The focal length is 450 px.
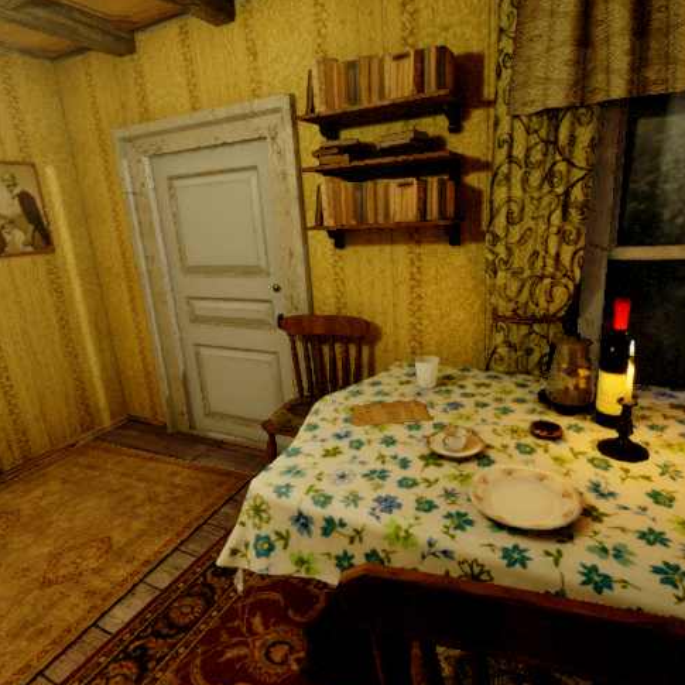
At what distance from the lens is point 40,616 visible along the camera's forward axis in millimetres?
2127

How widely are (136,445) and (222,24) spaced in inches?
120

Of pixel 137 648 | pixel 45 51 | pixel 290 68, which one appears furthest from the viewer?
pixel 45 51

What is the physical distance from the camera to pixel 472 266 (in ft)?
7.65

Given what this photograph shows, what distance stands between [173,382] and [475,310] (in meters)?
2.54

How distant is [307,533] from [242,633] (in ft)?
3.01

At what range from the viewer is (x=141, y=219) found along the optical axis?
11.2 ft

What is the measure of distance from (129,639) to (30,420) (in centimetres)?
216

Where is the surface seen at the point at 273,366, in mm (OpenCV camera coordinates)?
(-489, 168, 3257)

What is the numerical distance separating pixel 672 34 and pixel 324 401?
194 cm

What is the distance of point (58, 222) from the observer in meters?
3.51

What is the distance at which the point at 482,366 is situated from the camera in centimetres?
246

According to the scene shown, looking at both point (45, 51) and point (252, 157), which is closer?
point (252, 157)

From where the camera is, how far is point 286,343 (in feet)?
10.3

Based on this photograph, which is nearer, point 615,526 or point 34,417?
point 615,526

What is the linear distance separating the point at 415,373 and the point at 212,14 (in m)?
2.27

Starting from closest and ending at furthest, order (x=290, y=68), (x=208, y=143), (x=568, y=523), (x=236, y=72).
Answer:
(x=568, y=523), (x=290, y=68), (x=236, y=72), (x=208, y=143)

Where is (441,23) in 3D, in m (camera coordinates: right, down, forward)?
(0.47, -1.51, 2.09)

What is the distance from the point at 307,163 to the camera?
8.61 feet

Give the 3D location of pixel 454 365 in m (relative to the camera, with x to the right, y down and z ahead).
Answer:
(0.63, 0.12, 2.53)

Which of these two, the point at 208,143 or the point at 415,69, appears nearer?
the point at 415,69

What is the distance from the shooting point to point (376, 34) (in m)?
2.24

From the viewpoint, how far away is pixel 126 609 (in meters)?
2.14
